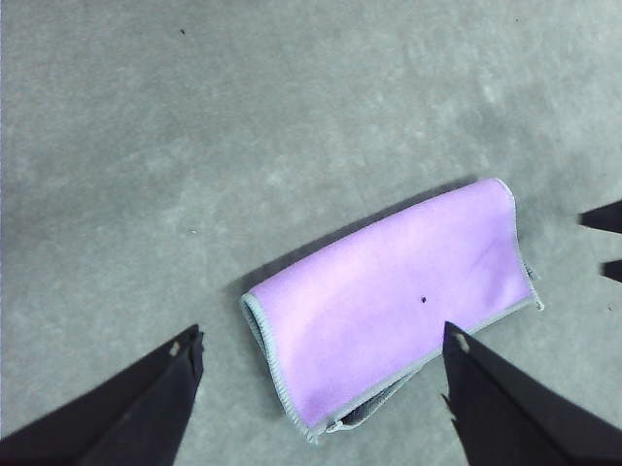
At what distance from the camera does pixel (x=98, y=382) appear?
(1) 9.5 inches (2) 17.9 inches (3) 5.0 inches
(1) 9.5 inches
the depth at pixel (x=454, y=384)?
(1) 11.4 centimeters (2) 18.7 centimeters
(1) 11.4 centimeters
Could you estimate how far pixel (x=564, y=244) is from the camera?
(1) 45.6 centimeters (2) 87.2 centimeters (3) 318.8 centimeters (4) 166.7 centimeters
(1) 45.6 centimeters
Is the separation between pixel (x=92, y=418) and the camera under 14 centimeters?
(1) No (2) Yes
(2) Yes
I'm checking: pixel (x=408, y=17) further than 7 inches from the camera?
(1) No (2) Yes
(2) Yes
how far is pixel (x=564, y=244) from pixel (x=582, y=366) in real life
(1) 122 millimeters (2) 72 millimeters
(1) 122 millimeters
